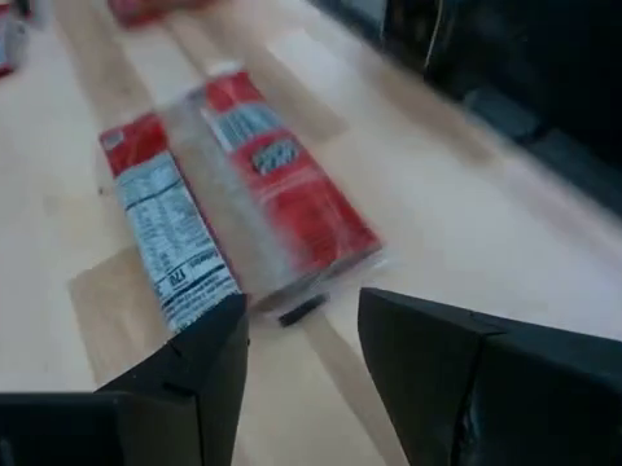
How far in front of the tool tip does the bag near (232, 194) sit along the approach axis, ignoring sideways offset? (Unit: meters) About 0.110 m.
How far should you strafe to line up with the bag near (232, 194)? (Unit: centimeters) 2.5 cm to the left to line up with the bag near (232, 194).
